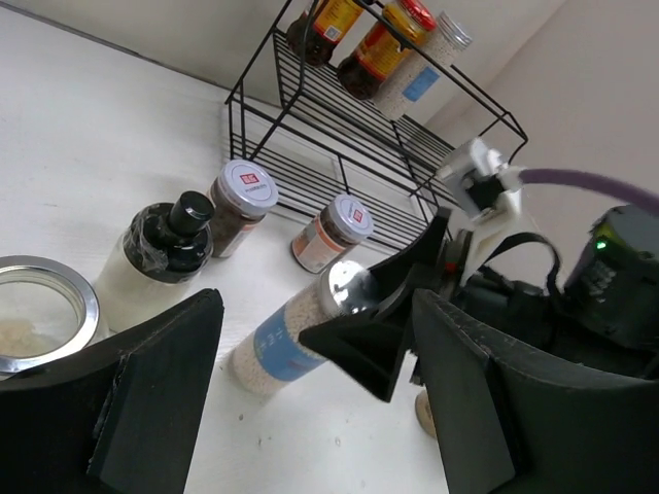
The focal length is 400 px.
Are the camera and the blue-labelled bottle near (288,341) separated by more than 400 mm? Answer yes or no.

no

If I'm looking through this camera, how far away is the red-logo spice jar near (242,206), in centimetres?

roughly 37.6 cm

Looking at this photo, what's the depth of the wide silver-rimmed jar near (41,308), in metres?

roughly 0.215 m

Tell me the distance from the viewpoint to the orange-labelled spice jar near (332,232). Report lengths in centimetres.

roughly 47.0 cm

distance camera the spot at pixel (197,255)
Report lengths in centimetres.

roughly 28.2 cm

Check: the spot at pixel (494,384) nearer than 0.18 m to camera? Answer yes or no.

yes

